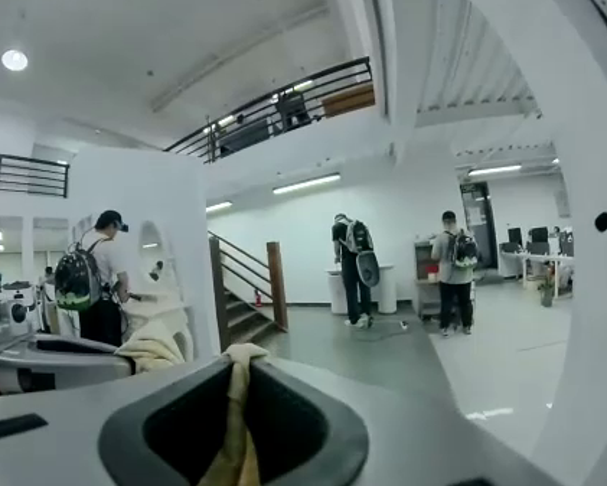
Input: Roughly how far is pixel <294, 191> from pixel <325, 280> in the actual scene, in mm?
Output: 1809 mm
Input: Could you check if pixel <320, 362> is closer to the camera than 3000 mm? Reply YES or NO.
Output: YES
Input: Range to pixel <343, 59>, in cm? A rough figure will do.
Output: 489 cm
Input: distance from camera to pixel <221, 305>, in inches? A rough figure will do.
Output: 71 in
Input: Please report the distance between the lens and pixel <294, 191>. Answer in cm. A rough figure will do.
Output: 428 cm
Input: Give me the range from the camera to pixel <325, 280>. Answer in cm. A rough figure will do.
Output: 411 cm
